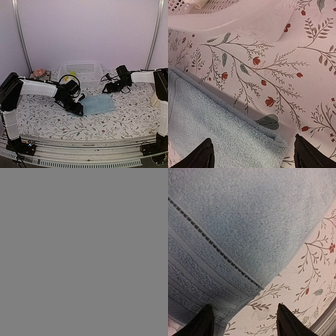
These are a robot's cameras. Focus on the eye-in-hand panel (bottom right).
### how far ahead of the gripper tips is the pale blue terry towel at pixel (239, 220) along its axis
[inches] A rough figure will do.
Around 1 in forward.

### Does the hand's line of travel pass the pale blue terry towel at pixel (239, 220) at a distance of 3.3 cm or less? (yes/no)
no

